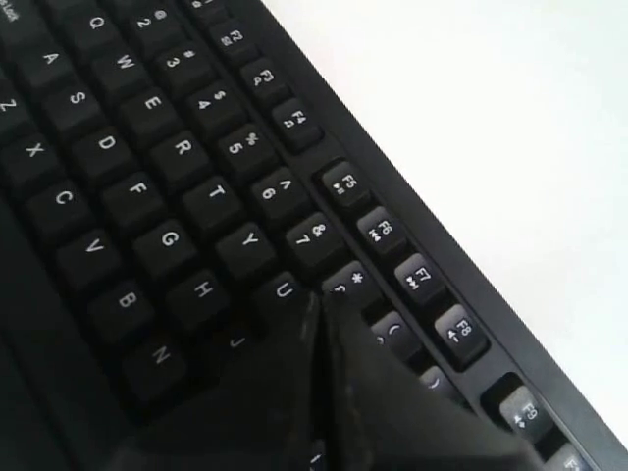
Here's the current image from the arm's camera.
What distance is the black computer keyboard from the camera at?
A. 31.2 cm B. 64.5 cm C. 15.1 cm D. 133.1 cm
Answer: C. 15.1 cm
